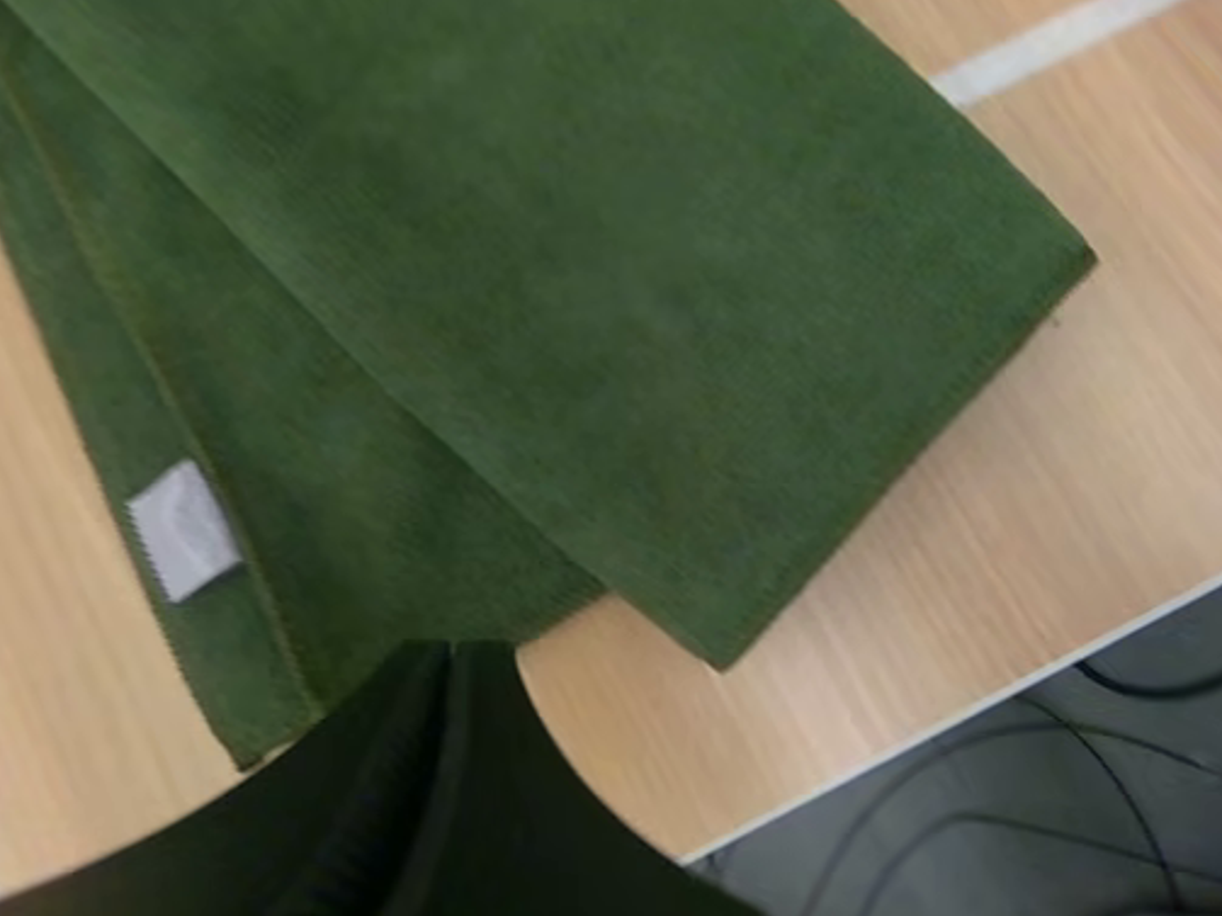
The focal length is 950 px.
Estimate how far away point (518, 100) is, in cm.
24.2
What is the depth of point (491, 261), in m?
0.234
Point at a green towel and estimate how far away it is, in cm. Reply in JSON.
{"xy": [477, 207], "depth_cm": 23.7}
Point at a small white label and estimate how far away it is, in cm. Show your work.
Pixel: (180, 523)
Endpoints: (156, 479), (207, 581)
Size in pixels = sqrt((207 - 156)**2 + (581 - 479)**2) = 114 px
Actual size ~ 3.2 cm
Distance = focal length * actual size / size in pixels = 950 * 3.2 / 114 = 26.7 cm
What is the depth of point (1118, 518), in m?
0.240
